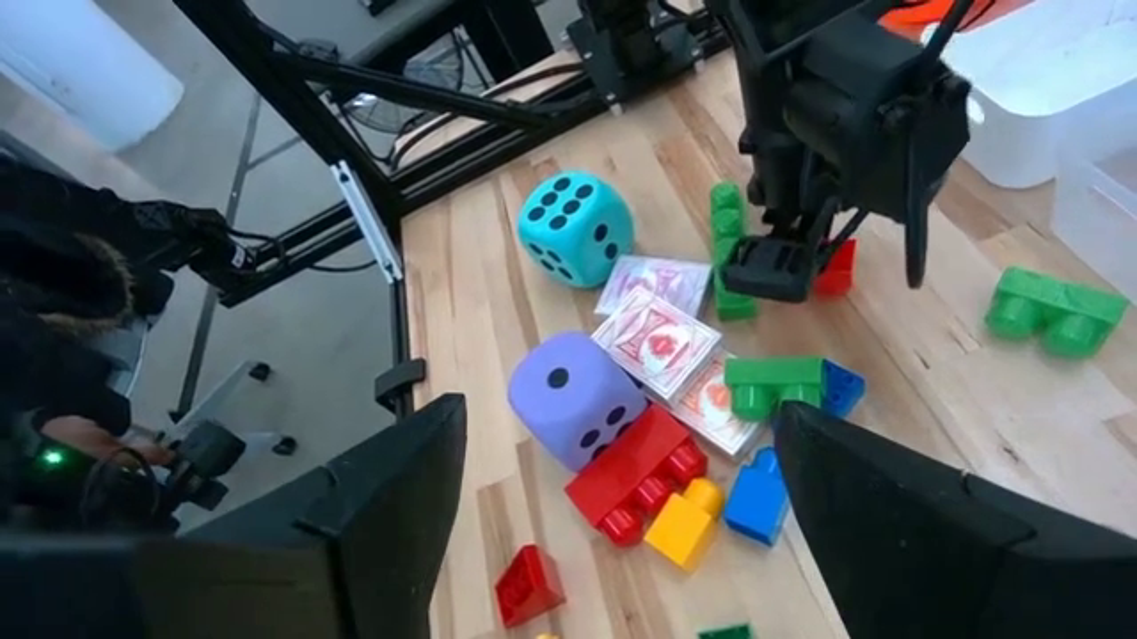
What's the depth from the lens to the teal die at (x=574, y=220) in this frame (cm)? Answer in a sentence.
The estimated depth of the teal die at (x=574, y=220) from the camera is 50.4cm.

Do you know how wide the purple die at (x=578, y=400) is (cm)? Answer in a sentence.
Edge to edge, the purple die at (x=578, y=400) spans 9.0cm.

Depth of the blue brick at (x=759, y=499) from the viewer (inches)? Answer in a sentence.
The range from the camera to the blue brick at (x=759, y=499) is 14.6in.

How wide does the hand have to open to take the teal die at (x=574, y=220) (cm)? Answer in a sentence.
The width of the teal die at (x=574, y=220) is 9.7cm.

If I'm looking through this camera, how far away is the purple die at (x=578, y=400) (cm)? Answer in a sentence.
Relative to the camera, the purple die at (x=578, y=400) sits at a depth of 40.6cm.

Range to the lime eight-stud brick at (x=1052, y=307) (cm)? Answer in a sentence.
The lime eight-stud brick at (x=1052, y=307) appears at a camera distance of 36.4cm.

